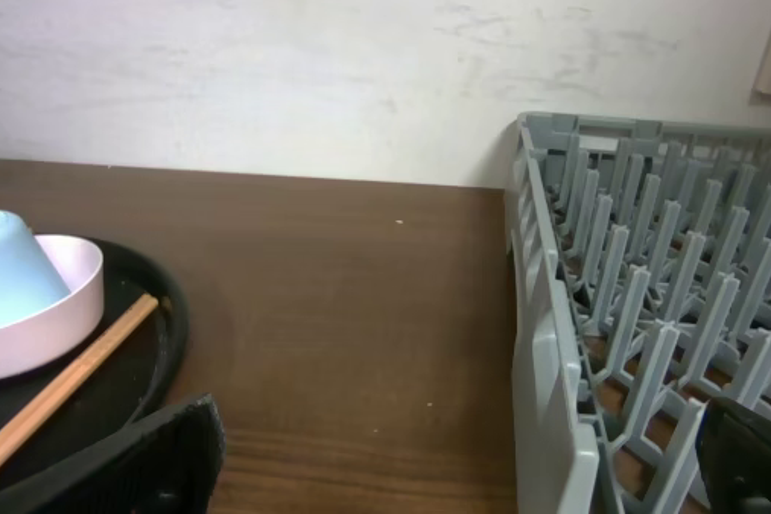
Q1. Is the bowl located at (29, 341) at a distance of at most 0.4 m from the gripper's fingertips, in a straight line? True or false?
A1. true

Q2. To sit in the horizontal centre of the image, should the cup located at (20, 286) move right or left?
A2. right

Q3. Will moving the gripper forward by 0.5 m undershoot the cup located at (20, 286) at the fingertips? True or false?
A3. false

